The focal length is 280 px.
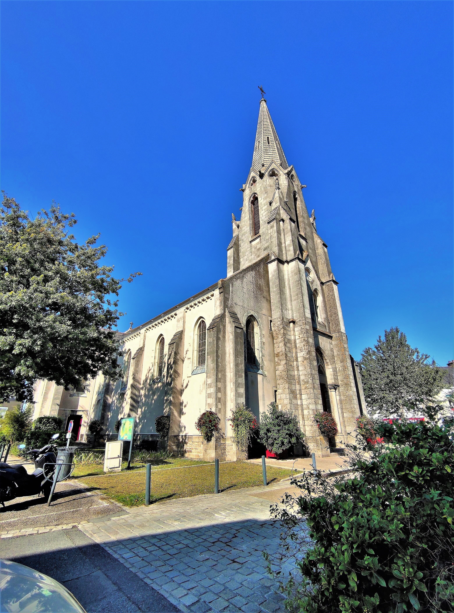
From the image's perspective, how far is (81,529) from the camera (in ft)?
17.2

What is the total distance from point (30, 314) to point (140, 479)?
747 centimetres

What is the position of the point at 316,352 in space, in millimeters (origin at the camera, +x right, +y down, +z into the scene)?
(7152, 3648, 22406)

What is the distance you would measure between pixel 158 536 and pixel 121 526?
98cm

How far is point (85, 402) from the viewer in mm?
31188

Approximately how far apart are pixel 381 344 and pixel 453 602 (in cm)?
3556

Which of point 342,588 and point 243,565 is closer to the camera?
point 342,588

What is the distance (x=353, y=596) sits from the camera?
198 centimetres

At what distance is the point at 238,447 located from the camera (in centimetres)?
1435

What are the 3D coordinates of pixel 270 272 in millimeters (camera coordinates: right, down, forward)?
(3292, -2577, 21297)

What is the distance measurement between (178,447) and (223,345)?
6748 mm

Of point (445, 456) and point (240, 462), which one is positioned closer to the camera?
point (445, 456)

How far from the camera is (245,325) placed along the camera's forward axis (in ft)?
59.8

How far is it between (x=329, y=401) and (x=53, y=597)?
22.4 meters

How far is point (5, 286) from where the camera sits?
11367 millimetres

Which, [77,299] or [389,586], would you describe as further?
[77,299]

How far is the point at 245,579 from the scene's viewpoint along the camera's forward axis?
11.7ft

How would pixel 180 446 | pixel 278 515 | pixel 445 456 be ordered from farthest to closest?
pixel 180 446
pixel 278 515
pixel 445 456

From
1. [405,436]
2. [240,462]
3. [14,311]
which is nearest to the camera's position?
[405,436]

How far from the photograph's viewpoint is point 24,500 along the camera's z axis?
23.2 feet

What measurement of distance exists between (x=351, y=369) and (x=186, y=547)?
2120cm

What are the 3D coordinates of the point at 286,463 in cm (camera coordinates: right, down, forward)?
(280, 741, 1330)

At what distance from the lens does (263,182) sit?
93.0ft
